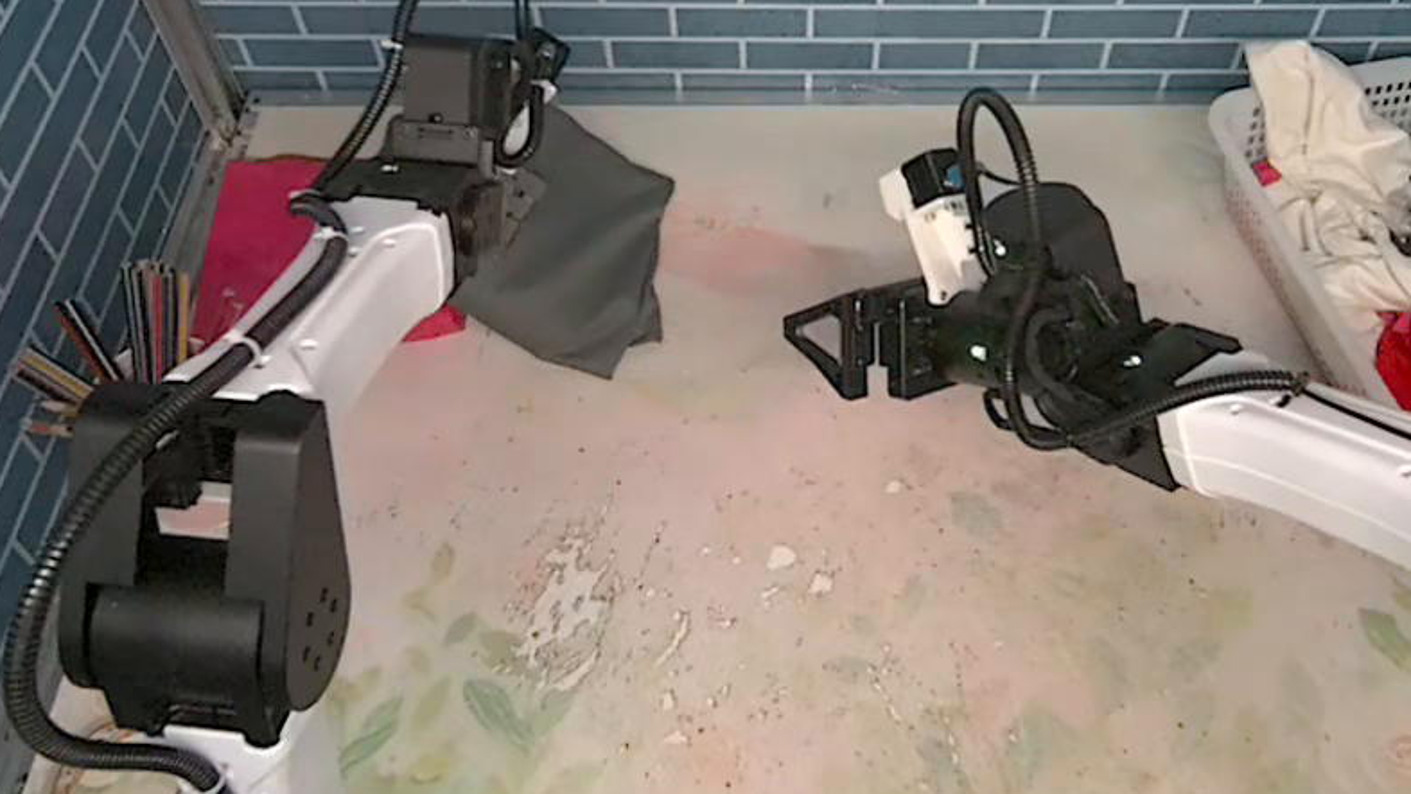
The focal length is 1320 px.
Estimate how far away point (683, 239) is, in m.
1.13
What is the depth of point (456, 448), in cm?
100.4
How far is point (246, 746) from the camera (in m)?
0.53
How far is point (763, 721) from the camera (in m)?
0.87
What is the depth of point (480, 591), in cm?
92.6
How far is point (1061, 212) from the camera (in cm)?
70.6
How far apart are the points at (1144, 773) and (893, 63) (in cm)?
65.3
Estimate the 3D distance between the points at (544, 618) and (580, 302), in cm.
25.2
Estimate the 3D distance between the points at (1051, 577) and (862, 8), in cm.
51.0
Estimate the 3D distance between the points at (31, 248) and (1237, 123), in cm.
94.2
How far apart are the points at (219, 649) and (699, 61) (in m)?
0.81
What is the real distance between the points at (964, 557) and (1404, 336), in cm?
38.8
